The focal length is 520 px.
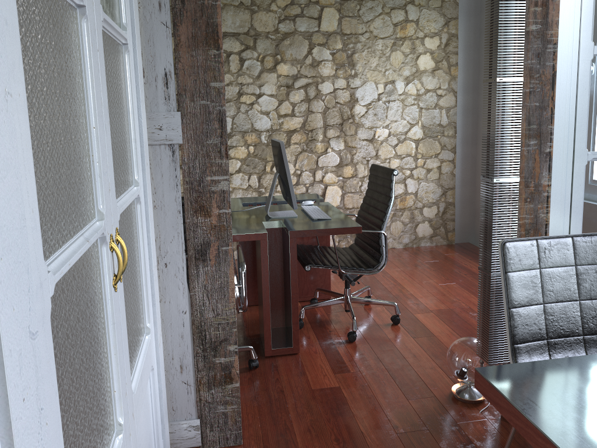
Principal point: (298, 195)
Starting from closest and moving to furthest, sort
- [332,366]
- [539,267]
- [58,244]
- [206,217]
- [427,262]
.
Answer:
[58,244], [539,267], [206,217], [332,366], [427,262]

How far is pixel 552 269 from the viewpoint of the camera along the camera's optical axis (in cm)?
183

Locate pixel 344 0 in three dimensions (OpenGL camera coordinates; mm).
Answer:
(433, 1818, -4818)

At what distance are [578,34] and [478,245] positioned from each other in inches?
139

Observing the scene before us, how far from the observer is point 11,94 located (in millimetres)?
570

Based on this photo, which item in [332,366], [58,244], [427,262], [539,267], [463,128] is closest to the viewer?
[58,244]

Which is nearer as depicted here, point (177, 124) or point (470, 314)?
point (177, 124)

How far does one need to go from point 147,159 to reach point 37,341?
110 centimetres

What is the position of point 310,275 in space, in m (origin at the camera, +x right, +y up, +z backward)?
(0.09, -0.59, -3.81)

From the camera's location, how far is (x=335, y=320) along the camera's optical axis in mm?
3469

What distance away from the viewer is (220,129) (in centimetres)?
197

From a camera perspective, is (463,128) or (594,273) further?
(463,128)

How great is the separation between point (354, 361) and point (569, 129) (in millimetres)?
1634

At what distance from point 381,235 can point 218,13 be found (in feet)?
5.76

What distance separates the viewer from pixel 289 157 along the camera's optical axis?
4.94 meters

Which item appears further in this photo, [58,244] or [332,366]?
[332,366]

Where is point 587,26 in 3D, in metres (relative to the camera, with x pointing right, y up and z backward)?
(1.16, 0.68, -2.07)

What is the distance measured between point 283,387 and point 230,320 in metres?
0.75

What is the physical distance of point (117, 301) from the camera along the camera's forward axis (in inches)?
43.0

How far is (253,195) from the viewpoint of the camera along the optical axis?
194 inches

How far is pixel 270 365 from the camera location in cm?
287

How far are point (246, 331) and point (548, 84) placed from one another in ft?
7.45

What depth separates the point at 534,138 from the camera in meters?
2.10
